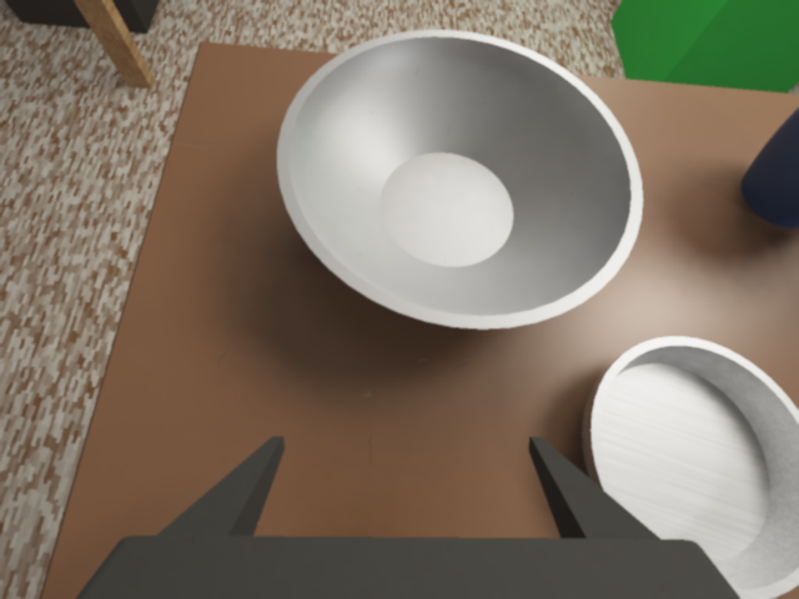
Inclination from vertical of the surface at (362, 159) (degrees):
53
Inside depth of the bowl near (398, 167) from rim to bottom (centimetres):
3
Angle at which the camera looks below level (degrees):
68
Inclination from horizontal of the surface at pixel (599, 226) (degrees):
50
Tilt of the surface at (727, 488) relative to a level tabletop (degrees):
0
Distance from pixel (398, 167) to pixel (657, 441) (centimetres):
15
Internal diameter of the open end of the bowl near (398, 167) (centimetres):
12
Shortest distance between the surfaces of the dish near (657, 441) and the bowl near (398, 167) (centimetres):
3
